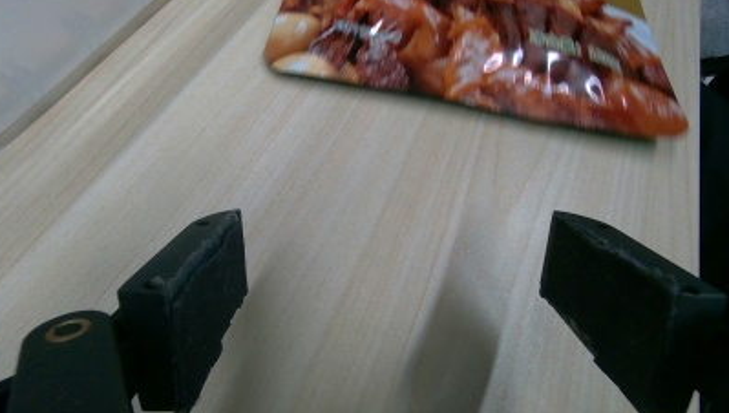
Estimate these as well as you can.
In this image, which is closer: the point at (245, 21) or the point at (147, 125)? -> point at (147, 125)
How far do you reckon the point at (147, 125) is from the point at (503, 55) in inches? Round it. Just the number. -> 5
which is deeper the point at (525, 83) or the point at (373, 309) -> point at (525, 83)
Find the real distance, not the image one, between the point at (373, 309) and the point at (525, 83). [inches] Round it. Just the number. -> 4
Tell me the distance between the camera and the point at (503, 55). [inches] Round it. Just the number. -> 6
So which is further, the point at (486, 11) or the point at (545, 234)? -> point at (486, 11)
